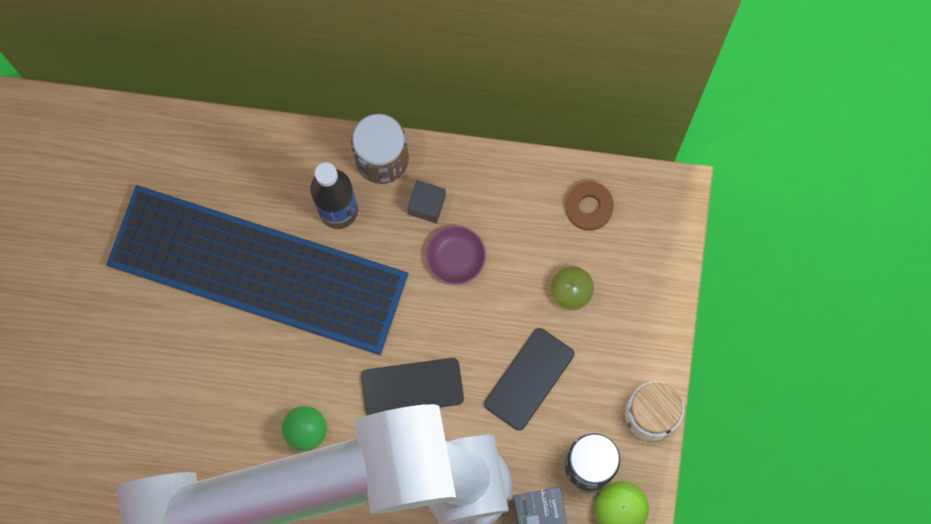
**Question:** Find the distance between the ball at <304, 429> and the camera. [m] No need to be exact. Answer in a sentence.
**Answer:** I'd say 2.7 meters.

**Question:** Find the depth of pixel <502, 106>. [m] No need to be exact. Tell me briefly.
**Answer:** Looks like 3.5 meters.

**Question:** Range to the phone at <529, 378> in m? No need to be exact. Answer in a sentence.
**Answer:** I'd say 2.7 meters.

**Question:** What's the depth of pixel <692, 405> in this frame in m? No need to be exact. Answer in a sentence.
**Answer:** The camera is 3.7 meters from pixel <692, 405>.

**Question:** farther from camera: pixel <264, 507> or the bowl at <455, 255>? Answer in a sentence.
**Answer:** The bowl at <455, 255> is deeper.

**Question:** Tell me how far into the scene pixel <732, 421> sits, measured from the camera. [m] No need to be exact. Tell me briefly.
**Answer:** 3.7 meters or so.

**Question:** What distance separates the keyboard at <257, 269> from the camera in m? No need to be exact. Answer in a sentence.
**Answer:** The depth is 2.8 meters.

